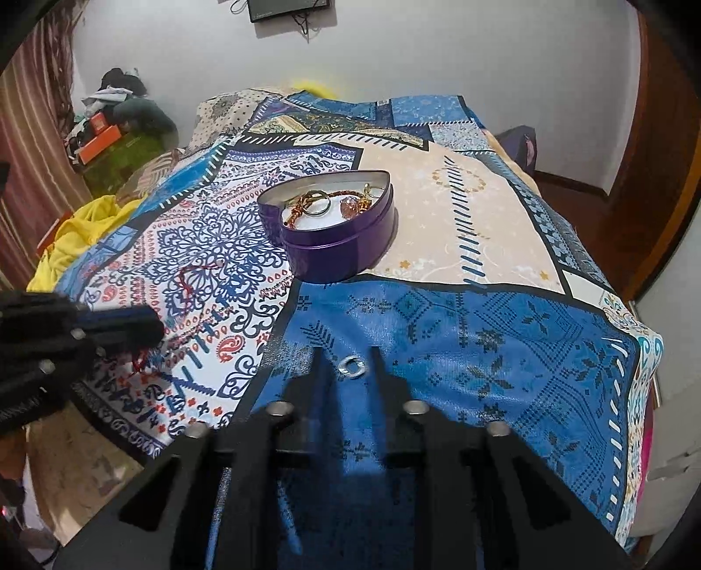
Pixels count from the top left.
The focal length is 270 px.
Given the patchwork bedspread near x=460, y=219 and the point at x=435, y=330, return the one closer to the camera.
the point at x=435, y=330

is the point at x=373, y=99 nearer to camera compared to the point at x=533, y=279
no

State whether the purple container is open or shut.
Open, with no lid on

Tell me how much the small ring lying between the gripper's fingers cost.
The photo can't show what the ring cost.

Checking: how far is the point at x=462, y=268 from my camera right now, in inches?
5.8 inches

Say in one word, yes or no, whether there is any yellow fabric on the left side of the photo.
Yes

